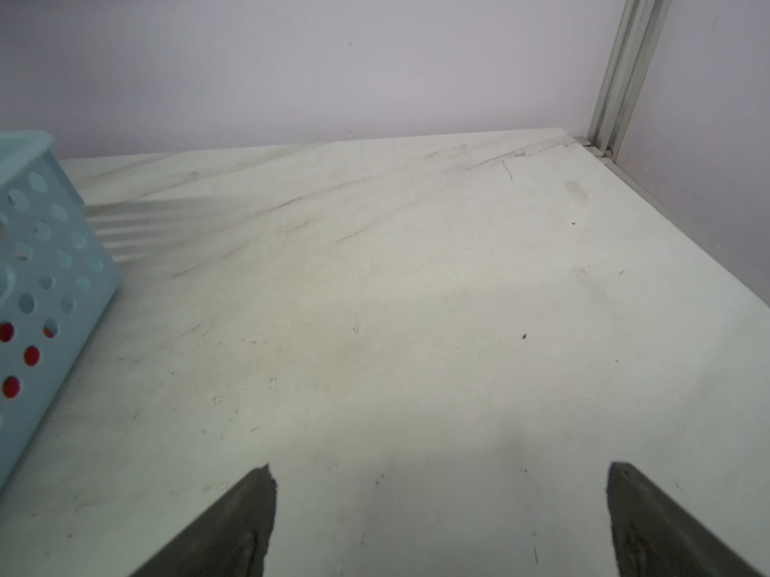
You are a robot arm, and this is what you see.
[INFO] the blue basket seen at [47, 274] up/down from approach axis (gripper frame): up 2.2 centimetres
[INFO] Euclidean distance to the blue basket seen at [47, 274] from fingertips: 19.5 centimetres
